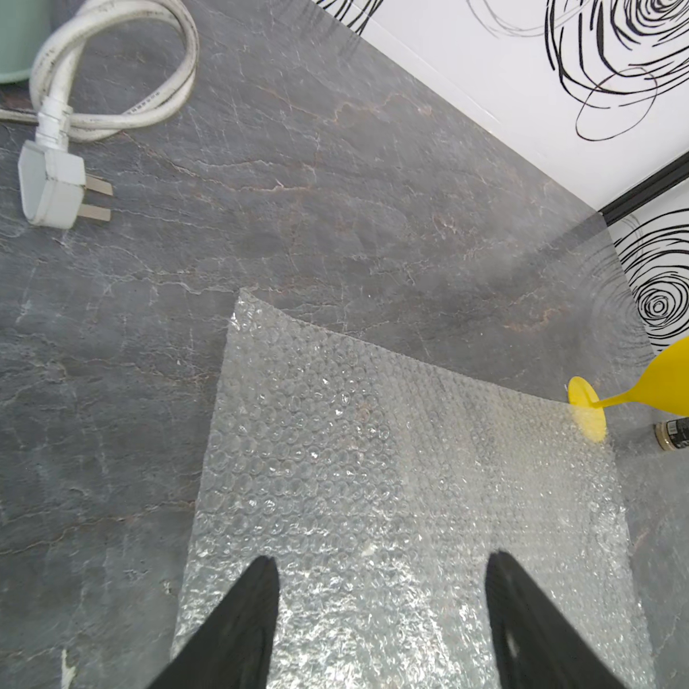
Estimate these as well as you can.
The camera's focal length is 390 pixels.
Q1. if the hand moves 90 mm straight ahead, does it still fall short of the wrap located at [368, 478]
(Y/N)
A1. Y

Q2. Looking at the image, how far left or right of the fingertips is the wrap? A rough figure will do.
A2. It comes to 7 mm to the left.

